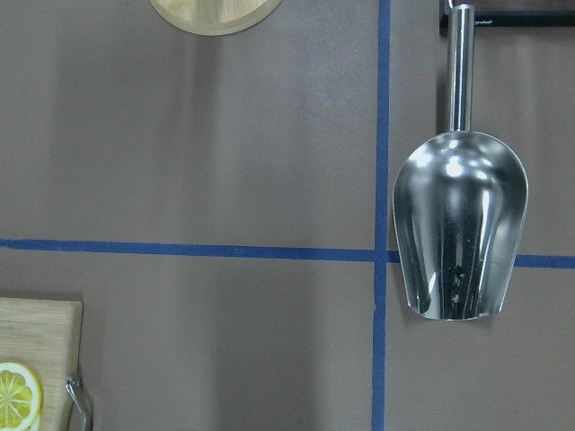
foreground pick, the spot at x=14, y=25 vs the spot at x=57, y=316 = the spot at x=57, y=316
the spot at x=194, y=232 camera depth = 37 centimeters
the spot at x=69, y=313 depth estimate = 36 centimeters
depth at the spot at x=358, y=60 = 37 centimeters
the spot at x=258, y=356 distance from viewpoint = 35 centimeters
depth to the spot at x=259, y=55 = 38 centimeters
